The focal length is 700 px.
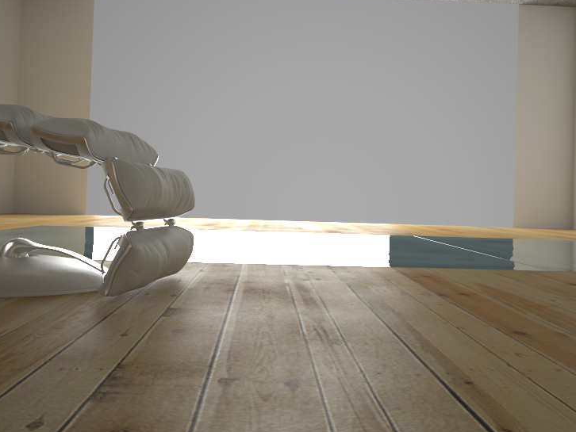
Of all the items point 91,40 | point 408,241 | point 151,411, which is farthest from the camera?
point 91,40

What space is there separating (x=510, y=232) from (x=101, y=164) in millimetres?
5119

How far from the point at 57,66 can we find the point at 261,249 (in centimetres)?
510

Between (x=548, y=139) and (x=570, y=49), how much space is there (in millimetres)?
1021

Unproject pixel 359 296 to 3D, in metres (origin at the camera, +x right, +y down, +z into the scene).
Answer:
(0.17, 0.19, 1.69)

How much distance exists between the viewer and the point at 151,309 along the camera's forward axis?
1.42m

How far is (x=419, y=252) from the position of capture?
3.25 m

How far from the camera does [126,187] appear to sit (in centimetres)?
148

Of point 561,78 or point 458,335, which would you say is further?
point 561,78

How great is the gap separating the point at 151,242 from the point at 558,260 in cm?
203

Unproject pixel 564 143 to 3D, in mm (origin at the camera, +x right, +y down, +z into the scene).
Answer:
(3034, -790, 7555)

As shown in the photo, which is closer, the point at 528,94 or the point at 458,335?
the point at 458,335

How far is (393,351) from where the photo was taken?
1074 millimetres

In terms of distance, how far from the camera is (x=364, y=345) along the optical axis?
44.0 inches

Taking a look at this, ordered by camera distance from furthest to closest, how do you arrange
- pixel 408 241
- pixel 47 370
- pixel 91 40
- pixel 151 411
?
pixel 91 40, pixel 408 241, pixel 47 370, pixel 151 411

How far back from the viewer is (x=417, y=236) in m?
4.80

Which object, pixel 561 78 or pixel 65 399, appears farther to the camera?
pixel 561 78

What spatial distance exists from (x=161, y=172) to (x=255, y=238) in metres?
2.27

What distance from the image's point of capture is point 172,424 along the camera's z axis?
28.0 inches

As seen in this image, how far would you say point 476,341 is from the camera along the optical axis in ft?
3.84

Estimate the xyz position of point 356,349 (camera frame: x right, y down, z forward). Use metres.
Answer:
(0.11, 0.20, 1.09)

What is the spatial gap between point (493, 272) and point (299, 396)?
5.62ft

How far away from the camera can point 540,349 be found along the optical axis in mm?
1109
